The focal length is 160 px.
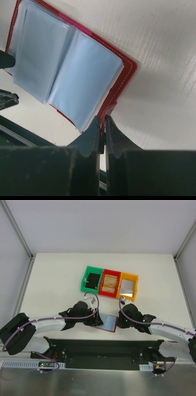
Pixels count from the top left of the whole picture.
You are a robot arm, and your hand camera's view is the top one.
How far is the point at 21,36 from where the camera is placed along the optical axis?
0.195 metres

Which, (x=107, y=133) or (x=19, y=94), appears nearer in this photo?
(x=107, y=133)

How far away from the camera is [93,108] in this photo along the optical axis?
0.174m

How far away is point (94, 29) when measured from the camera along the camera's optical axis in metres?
0.162

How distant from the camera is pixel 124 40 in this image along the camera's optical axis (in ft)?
0.501

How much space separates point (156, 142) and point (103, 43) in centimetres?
11.5

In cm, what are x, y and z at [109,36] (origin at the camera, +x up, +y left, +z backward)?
(6.1, -1.1, -15.8)

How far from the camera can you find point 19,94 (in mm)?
228

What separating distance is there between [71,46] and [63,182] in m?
0.155

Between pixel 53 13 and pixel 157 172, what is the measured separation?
7.45 inches

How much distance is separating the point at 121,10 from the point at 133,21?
0.60 inches

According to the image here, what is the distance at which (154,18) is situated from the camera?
13.9 cm

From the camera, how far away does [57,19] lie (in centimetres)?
16.9

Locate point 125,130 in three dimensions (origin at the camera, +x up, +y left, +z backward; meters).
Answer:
(-0.036, -0.031, -0.174)

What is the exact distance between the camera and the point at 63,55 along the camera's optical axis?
0.570 ft

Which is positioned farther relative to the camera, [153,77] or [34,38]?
[34,38]

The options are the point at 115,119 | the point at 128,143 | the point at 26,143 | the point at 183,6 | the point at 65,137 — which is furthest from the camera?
the point at 26,143
